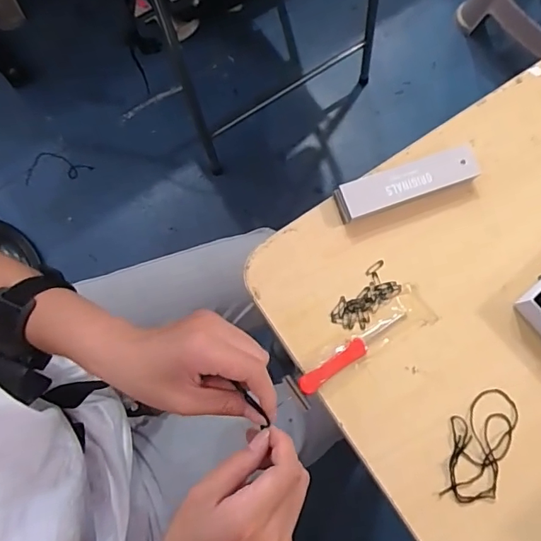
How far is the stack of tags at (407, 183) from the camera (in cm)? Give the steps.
Edge pixels: (337, 206), (474, 157)
Actual size across the view: about 13.0 cm
Size in the image = sqrt((474 - 337)^2 + (206 - 157)^2) = 145 px
Focal length: about 480 px
Depth = focal length * actual size / size in the image = 480 * 13.0 / 145 = 43.0 cm
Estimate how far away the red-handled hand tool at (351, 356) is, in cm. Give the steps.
Edge pixels: (299, 390), (406, 313)
Actual size across the view: about 11.1 cm
Size in the image = sqrt((406 - 299)^2 + (390 - 313)^2) = 132 px
Depth = focal length * actual size / size in the image = 480 * 11.1 / 132 = 40.4 cm
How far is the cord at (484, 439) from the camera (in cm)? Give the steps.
Edge pixels: (493, 388), (459, 503)
Actual size across the view: about 9.9 cm
Size in the image = sqrt((493 - 459)^2 + (503 - 388)^2) = 120 px
Depth = focal length * actual size / size in the image = 480 * 9.9 / 120 = 39.6 cm
